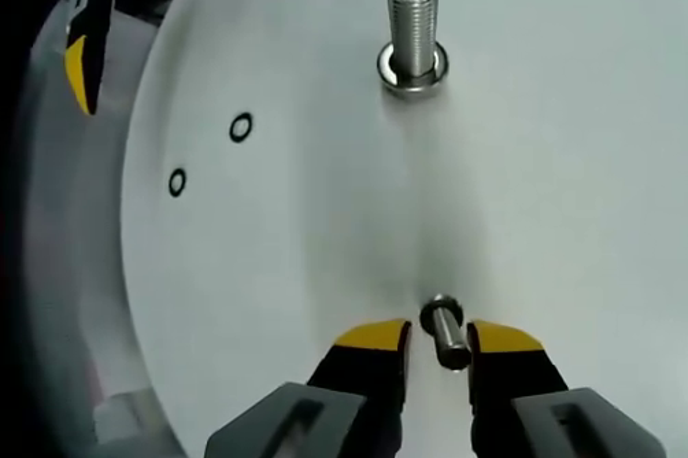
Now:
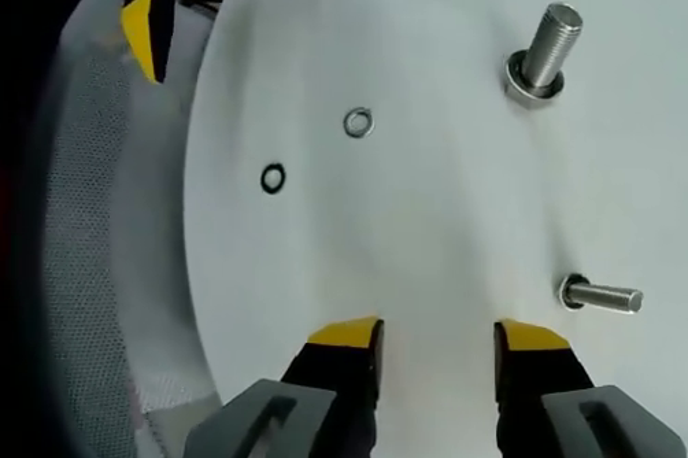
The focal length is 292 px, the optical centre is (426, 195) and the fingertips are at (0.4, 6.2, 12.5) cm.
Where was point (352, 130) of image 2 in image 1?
[236, 134]
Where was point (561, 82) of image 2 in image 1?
[442, 69]
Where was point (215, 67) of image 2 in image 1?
[152, 79]
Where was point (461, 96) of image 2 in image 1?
[338, 94]
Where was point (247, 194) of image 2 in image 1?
[160, 196]
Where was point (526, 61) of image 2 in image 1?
[396, 48]
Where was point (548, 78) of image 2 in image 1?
[425, 65]
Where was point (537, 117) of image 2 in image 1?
[421, 111]
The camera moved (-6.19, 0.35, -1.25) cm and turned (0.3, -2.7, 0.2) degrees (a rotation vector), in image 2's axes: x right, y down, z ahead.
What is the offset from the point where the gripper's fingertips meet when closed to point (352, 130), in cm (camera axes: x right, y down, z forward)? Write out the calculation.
Same point in image 1: (236, 134)
Lens distortion: too large to triangulate
Depth ≈ 16.2 cm
Right of the camera ≈ -4.3 cm
Down from the camera ≈ -3.7 cm
Offset = (right, down, depth) - fingertips = (-4.3, -3.7, 16.2) - (0.4, 6.2, 12.5) = (-4.7, -9.9, 3.7) cm
Would closing now pinch that exact spot? no
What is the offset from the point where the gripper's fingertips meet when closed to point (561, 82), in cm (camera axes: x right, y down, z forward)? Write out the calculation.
Same point in image 1: (442, 69)
Lens distortion: too large to triangulate
Depth ≈ 14.7 cm
Right of the camera ≈ 7.8 cm
Down from the camera ≈ -6.5 cm
Offset = (right, down, depth) - fingertips = (7.8, -6.5, 14.7) - (0.4, 6.2, 12.5) = (7.4, -12.7, 2.2) cm
Would closing now pinch that exact spot? no
